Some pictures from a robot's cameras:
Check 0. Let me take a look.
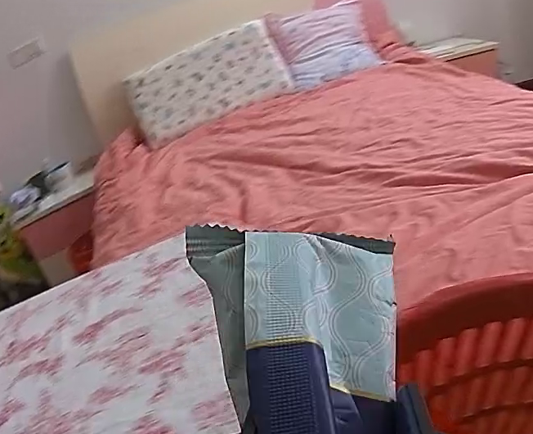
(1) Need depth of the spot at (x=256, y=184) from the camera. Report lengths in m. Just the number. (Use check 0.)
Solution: 1.35
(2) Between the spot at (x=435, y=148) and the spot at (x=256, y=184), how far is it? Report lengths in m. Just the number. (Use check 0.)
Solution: 0.48
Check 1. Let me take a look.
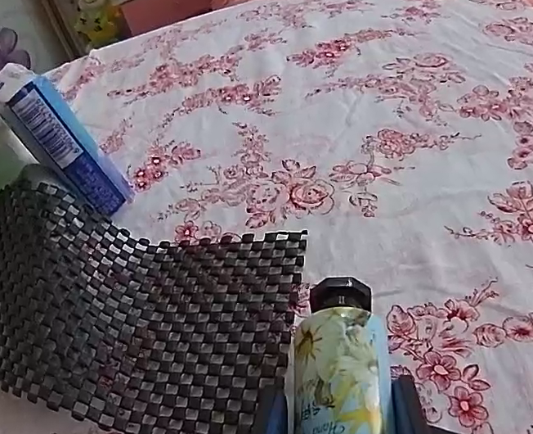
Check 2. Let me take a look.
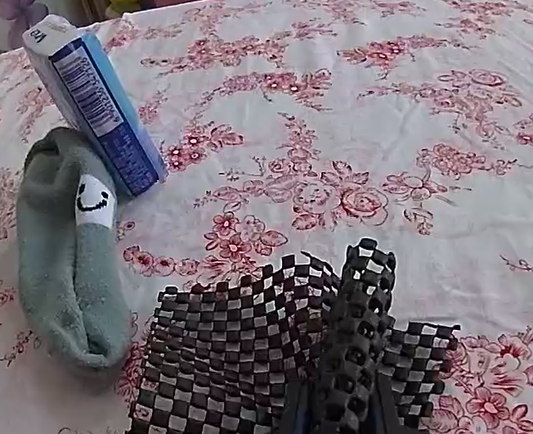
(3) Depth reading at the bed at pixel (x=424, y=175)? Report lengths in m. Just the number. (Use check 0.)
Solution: 1.08
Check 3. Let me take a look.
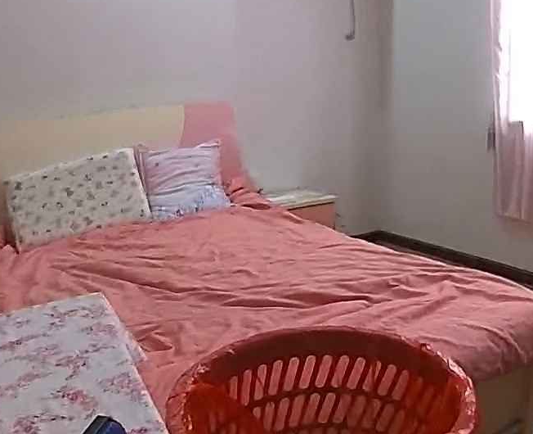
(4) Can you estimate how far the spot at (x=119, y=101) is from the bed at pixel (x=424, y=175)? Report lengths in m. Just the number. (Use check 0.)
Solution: 1.53
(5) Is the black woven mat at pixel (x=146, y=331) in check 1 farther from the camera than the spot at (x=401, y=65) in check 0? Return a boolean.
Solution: False
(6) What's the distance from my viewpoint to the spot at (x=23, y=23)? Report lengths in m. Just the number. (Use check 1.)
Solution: 1.84
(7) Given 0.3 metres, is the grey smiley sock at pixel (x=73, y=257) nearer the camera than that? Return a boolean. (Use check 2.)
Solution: True
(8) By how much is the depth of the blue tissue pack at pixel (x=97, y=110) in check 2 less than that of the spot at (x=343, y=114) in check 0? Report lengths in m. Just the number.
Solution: 1.50
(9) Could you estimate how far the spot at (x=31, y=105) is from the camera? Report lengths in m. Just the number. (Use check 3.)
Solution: 2.28
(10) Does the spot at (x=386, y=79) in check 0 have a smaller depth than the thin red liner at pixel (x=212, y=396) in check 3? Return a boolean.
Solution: False
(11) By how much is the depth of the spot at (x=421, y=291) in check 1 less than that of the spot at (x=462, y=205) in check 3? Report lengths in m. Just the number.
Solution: 2.68
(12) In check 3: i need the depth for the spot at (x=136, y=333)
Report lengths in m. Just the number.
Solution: 1.15
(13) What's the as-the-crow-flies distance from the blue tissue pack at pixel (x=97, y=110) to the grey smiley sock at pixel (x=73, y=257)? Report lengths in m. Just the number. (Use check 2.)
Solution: 0.05
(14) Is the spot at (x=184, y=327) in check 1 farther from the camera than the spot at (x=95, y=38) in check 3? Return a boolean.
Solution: False
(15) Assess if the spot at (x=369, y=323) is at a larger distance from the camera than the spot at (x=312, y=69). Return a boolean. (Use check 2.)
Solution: False
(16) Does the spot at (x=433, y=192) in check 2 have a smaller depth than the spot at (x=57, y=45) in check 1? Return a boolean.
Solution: True
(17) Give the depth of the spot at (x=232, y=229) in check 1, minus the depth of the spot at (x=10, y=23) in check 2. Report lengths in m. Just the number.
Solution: -1.37
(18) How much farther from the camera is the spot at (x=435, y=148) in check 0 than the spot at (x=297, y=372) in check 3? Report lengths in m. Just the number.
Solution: 0.67
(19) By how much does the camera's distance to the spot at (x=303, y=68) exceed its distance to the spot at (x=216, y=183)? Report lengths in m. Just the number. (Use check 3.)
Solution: 0.46
